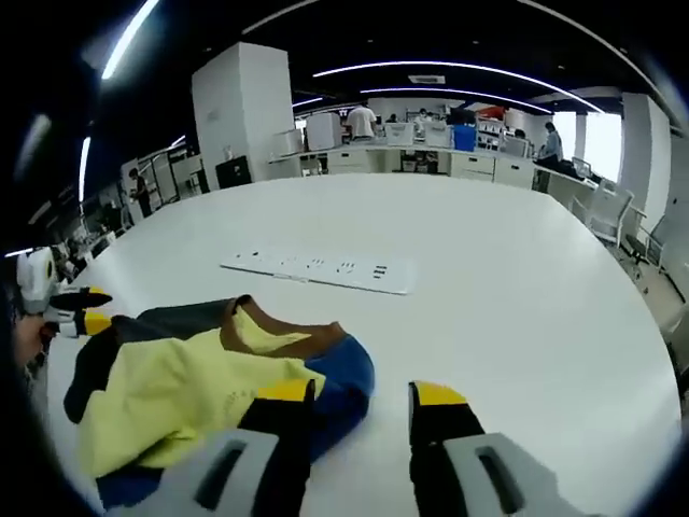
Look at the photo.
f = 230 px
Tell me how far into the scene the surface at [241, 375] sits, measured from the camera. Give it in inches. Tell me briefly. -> Roughly 4.9 in from the viewpoint.
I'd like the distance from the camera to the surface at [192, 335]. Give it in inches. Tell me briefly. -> Roughly 8.1 in.
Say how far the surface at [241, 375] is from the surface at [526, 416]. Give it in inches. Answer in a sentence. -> My estimate is 8.2 in.
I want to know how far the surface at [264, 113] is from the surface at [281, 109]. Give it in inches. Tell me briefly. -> Around 13.3 in, point to point.
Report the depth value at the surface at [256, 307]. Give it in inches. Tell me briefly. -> 9.2 in from the camera.
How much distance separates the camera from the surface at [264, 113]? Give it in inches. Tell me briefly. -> Roughly 80.9 in.
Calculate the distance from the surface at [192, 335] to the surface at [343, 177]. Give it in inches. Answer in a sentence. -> That's roughly 28.3 in.
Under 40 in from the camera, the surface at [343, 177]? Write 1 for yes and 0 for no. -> 1
